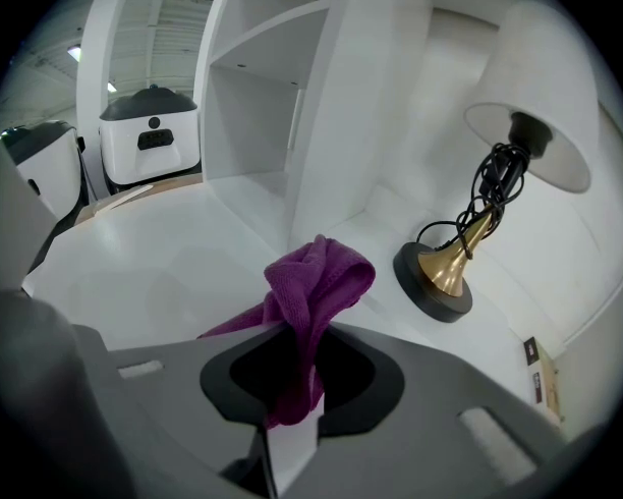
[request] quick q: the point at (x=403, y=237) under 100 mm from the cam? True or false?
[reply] false
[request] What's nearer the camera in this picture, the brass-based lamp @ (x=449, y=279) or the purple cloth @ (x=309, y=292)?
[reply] When the brass-based lamp @ (x=449, y=279) and the purple cloth @ (x=309, y=292) are compared by distance to the camera, the closer is the purple cloth.
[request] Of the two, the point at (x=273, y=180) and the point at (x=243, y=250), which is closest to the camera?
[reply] In this photo, of the point at (x=273, y=180) and the point at (x=243, y=250), the one closer to the camera is the point at (x=243, y=250).
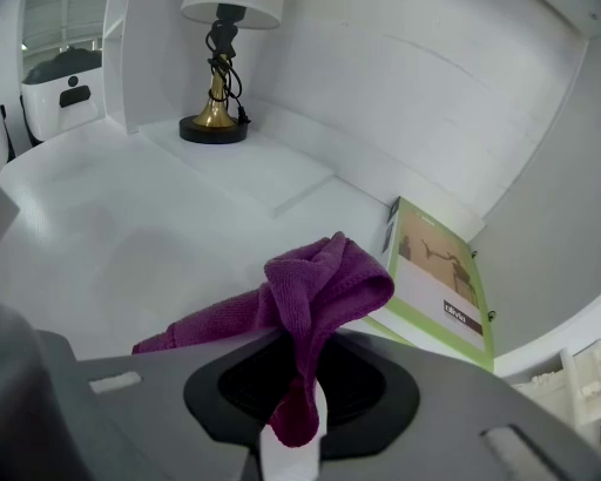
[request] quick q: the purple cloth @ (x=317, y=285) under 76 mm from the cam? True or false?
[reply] false
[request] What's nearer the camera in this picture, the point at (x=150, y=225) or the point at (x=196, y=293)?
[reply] When the point at (x=150, y=225) and the point at (x=196, y=293) are compared by distance to the camera, the closer is the point at (x=196, y=293).
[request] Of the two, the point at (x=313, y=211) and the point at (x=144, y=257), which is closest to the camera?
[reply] In this photo, of the point at (x=313, y=211) and the point at (x=144, y=257), the one closer to the camera is the point at (x=144, y=257).
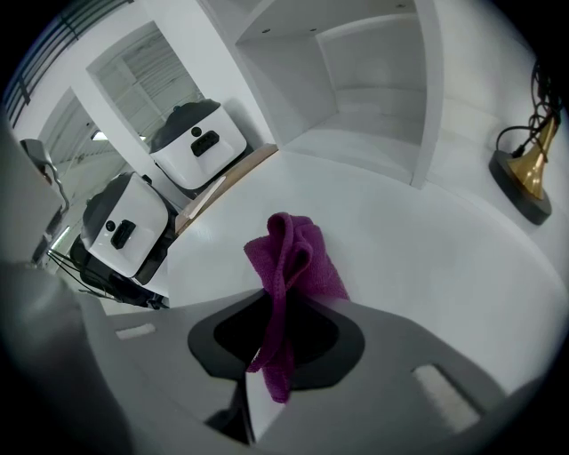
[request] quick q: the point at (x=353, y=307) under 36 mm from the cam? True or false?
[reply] false
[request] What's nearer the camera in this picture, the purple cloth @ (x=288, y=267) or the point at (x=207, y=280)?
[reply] When the purple cloth @ (x=288, y=267) and the point at (x=207, y=280) are compared by distance to the camera, the closer is the purple cloth @ (x=288, y=267).
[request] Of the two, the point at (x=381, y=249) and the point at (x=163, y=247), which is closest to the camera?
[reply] In this photo, of the point at (x=381, y=249) and the point at (x=163, y=247), the one closer to the camera is the point at (x=381, y=249).
